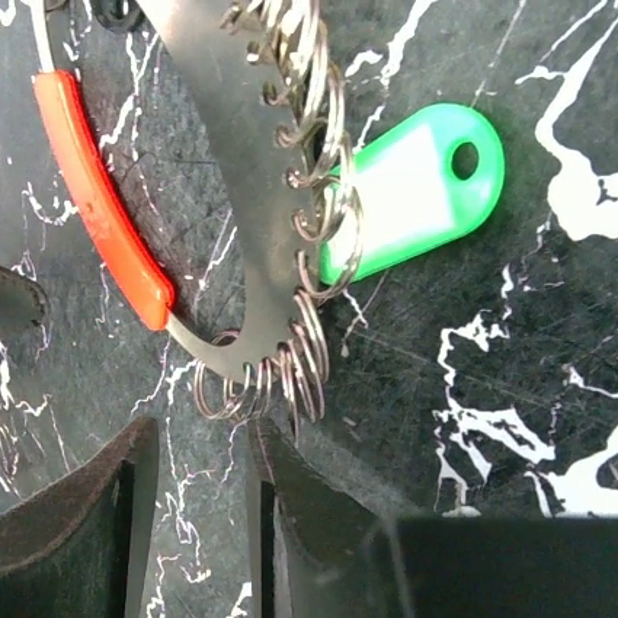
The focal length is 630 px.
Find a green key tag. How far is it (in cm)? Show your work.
Location: (423, 207)
Opposite edges: (362, 206), (501, 147)
Span in the image = sqrt((501 - 362)^2 + (206 - 147)^2) = 151 px
Real span: about 2.6 cm
Distance = focal length * real span / span in the image = 630 * 2.6 / 151 = 10.8 cm
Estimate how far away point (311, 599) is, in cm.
4.6
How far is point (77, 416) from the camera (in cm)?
26.3
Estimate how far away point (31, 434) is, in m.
0.313
